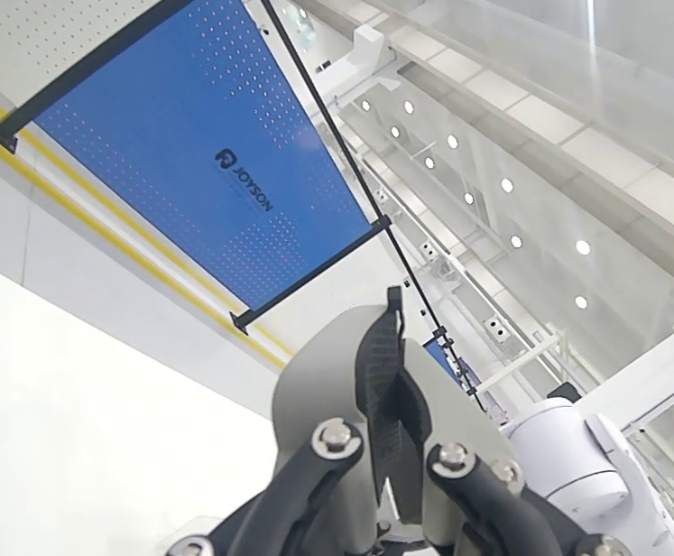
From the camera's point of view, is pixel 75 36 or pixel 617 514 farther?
pixel 75 36

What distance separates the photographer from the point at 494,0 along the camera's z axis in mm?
4527

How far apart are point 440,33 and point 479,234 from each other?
2559 millimetres

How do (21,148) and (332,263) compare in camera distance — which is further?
(332,263)

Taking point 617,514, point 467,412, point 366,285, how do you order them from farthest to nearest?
point 366,285, point 617,514, point 467,412

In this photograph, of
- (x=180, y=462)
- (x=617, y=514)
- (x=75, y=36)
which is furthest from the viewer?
(x=75, y=36)

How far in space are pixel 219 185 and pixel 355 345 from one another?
87.31 inches

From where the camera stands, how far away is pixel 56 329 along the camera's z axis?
1.349 ft

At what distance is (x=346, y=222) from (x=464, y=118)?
365.6cm

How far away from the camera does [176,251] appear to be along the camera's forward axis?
243.2 cm

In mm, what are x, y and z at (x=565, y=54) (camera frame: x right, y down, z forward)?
(2120, -2103, 4034)

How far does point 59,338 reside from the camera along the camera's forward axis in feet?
1.334

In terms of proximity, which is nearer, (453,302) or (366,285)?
(366,285)

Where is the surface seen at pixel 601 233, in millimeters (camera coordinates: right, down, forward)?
(2769, -495, 4312)

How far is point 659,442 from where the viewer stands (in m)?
4.630

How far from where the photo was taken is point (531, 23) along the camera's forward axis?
4227 mm

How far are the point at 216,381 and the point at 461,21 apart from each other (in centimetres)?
497.5

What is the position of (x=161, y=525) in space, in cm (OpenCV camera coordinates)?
(-15.0, 20.7, 35.2)

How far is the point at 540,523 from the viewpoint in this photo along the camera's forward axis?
67 millimetres

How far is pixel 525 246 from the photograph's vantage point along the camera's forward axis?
5.795 meters

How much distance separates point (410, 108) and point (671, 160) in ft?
12.429

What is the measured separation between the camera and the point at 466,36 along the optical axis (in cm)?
520.5

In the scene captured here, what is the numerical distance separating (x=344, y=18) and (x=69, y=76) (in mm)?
5785
